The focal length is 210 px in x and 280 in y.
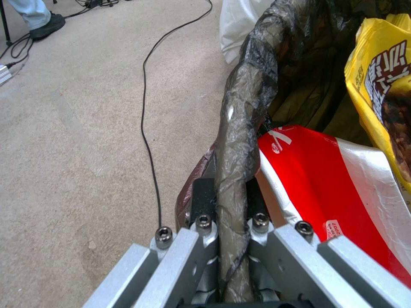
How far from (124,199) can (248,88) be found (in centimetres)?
45.3

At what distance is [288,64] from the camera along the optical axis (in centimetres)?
18.5

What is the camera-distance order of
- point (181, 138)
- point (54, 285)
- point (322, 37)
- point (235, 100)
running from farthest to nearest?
point (181, 138) → point (54, 285) → point (322, 37) → point (235, 100)

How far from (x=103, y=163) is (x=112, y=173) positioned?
49mm

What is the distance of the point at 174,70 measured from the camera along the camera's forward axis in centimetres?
81.1

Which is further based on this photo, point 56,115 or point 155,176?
point 56,115

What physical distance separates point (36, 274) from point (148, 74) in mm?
590

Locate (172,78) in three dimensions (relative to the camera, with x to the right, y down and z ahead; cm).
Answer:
(-12.1, -21.7, 78.1)

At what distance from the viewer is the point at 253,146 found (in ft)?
0.389

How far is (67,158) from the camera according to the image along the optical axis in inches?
24.40

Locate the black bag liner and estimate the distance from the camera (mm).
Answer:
(238, 128), 119 mm

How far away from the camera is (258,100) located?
0.441 feet

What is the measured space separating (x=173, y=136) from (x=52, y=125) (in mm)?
459

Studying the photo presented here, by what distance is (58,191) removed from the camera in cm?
54.9

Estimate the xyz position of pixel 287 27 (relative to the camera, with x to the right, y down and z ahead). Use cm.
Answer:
(6.4, -7.5, 16.2)

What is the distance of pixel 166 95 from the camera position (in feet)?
2.367

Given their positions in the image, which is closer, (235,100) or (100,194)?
(235,100)

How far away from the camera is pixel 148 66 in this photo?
2.819 feet
